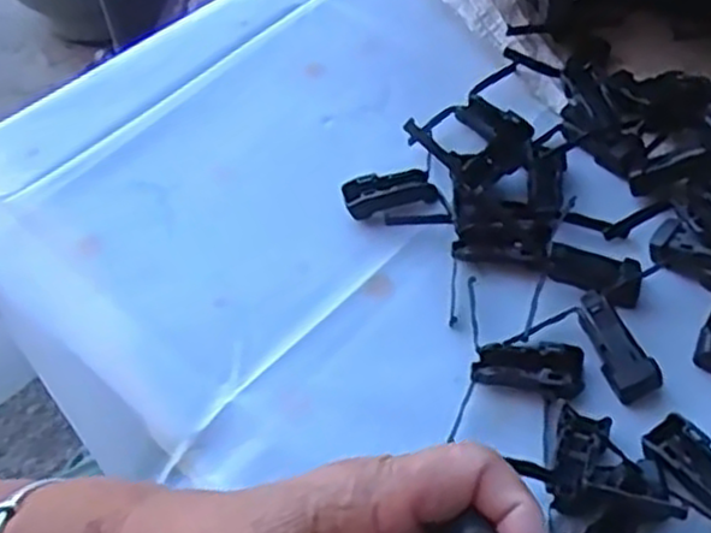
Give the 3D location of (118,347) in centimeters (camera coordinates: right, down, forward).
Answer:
(-10.9, 3.6, 39.7)

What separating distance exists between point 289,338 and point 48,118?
21.8 centimetres

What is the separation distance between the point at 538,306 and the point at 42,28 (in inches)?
47.15

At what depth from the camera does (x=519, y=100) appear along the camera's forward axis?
0.474 m

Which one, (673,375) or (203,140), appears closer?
(673,375)

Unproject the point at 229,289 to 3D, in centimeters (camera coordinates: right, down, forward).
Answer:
(-6.2, 1.0, 41.8)

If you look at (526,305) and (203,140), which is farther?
(203,140)

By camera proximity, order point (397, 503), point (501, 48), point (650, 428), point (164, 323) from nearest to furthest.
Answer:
point (397, 503) → point (650, 428) → point (164, 323) → point (501, 48)

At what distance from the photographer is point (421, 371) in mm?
382

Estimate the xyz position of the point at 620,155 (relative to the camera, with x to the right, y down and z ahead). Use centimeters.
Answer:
(13.8, -5.8, 43.0)

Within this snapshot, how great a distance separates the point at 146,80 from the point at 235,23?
2.81 inches

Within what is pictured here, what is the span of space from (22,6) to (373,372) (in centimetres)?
119.4

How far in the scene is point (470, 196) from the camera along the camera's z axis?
414 millimetres

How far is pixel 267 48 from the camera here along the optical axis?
52.0 centimetres

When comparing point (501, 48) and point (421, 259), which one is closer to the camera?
point (421, 259)

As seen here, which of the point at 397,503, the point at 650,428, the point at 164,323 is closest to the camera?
the point at 397,503

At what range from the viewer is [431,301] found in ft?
1.320

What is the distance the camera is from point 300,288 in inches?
16.35

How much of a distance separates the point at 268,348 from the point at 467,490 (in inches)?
6.26

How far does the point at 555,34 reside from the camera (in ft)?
1.620

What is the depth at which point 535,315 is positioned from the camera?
38.4 centimetres

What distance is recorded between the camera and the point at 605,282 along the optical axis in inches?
15.15

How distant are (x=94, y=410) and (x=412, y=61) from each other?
266mm
